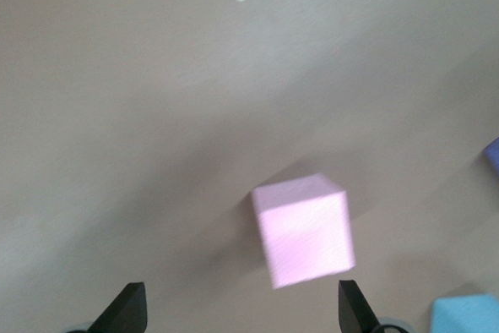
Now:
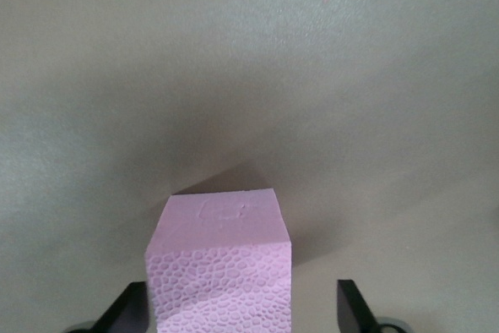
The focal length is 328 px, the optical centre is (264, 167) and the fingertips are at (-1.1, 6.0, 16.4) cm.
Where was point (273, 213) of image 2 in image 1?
[326, 182]
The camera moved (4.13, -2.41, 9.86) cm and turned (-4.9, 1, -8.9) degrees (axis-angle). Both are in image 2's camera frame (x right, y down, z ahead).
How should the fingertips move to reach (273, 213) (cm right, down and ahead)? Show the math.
In image 1: (326, 182)
Lens distortion: small
Without the rotation = (326, 182) rotated by (4.9, -1, 8.9) degrees = (319, 163)
Parallax in y = 163 − 213 = -50 px
Pixels from centre = 163 − 167 = -4 px
Depth = (focal length × move down − pixels from centre × move ahead) / parallax = (328 × (-2.41) − (-4) × 9.86) / (-50) = (-790.48 − (-39.44)) / (-50) = -751.04 / (-50) = 15.0 cm
Right of the camera = (x − centre x) × depth / focal length = (273 − 264) × 15.0 / 328 = 0.4 cm
Down from the camera = (y − centre y) × depth / focal length = (213 − 167) × 15.0 / 328 = 2.1 cm
Offset = (right, down, depth) − fingertips = (0.4, 2.1, 15.0) − (-1.1, 6.0, 16.4) = (1.5, -3.9, -1.4) cm
Between the fingers? no
